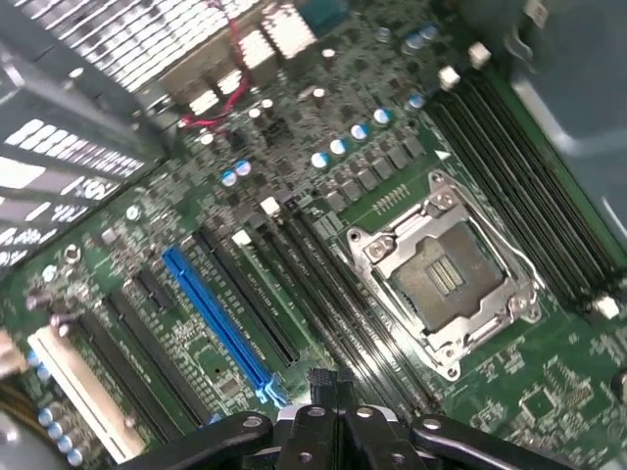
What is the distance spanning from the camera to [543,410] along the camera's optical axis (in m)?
0.219

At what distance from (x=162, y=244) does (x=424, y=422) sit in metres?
0.172

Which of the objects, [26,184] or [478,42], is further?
[478,42]

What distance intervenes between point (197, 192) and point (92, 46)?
0.300 ft

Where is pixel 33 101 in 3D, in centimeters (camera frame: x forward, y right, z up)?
(11.4, -8.3, 4.1)

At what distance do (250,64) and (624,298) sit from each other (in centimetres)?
22.8

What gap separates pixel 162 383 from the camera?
213mm

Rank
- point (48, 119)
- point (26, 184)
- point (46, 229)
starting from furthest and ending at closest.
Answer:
point (46, 229)
point (26, 184)
point (48, 119)

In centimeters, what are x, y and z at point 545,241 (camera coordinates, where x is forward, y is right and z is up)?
(21.2, 12.9, -0.1)

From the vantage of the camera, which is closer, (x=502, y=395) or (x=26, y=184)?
(x=26, y=184)

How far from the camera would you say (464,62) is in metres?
0.198

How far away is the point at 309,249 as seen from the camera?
216mm

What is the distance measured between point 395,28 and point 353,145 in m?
0.070

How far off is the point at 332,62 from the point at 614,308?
20.0 cm

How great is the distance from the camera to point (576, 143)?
20.5 cm

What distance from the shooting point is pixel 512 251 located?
21.6 centimetres

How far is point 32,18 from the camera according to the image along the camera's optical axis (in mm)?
114

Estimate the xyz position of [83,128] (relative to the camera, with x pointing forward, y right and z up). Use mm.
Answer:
(142, -85, 41)

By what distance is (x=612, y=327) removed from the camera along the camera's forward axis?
0.219 metres

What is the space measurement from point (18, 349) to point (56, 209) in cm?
9.3

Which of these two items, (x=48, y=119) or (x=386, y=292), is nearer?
(x=48, y=119)

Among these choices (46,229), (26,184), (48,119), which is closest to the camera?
(48,119)

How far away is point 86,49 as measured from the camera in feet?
0.451
